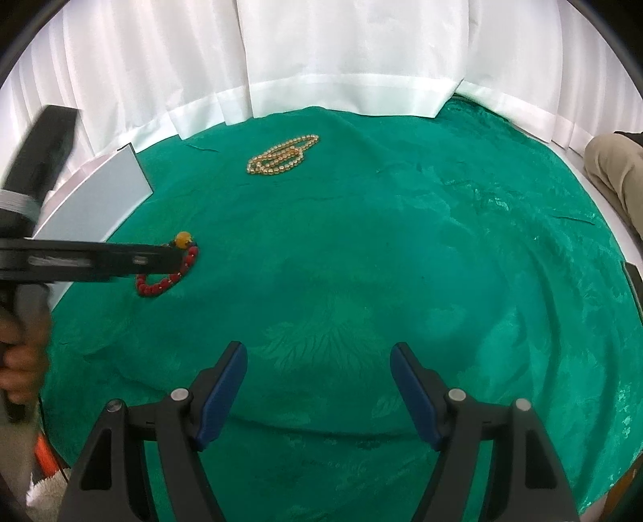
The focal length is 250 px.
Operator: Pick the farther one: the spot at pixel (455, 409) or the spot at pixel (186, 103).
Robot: Probably the spot at pixel (186, 103).
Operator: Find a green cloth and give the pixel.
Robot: (402, 261)
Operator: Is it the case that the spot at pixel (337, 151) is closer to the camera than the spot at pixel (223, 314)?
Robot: nope
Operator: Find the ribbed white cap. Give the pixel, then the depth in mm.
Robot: I can't answer that: there isn't a ribbed white cap in the photo.
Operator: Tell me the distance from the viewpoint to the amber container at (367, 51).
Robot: I can't answer that: there isn't an amber container in the photo.
